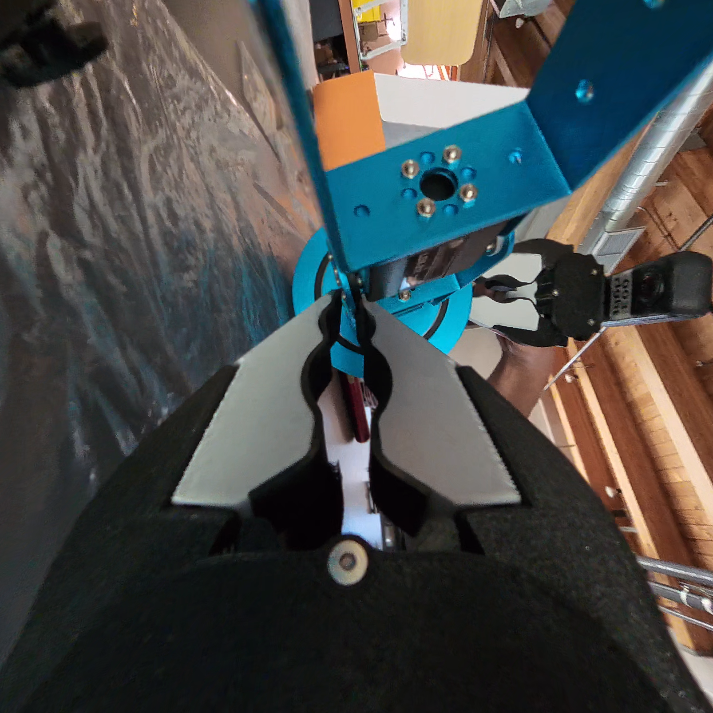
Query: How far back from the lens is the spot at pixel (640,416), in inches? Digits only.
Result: 162.6
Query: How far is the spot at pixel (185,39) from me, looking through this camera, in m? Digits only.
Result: 0.135
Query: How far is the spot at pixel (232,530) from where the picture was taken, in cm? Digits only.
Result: 6.2
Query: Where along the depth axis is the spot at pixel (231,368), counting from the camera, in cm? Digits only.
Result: 9.4
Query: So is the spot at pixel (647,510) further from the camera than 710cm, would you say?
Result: no
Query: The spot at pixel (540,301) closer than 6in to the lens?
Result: no
